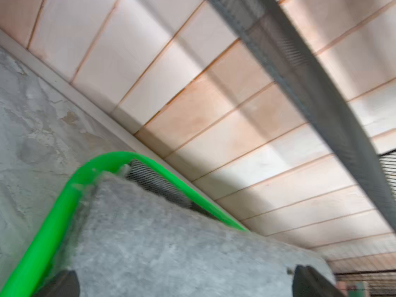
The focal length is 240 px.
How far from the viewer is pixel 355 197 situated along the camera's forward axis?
0.39 meters

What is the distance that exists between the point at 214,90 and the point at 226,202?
23.4cm

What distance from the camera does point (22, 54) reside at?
0.992ft

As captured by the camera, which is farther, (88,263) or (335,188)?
(335,188)

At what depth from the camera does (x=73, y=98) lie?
0.33 m

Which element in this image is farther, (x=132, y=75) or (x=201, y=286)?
(x=132, y=75)

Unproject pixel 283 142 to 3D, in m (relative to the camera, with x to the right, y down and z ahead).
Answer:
(0.120, -0.008, 0.346)

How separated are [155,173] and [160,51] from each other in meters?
0.14

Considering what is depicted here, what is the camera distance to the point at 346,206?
412mm

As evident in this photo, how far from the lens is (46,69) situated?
32.0 centimetres

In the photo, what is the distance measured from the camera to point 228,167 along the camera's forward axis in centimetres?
40.2

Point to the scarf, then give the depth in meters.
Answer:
(175, 255), 0.194 meters

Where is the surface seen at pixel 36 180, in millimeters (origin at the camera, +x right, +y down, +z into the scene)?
(-179, 32, 255)

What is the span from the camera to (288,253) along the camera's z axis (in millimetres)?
267

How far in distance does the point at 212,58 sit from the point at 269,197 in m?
0.26

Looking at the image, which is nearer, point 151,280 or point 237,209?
point 151,280

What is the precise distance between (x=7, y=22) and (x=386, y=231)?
2.156 ft

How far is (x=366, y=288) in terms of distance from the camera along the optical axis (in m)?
0.43
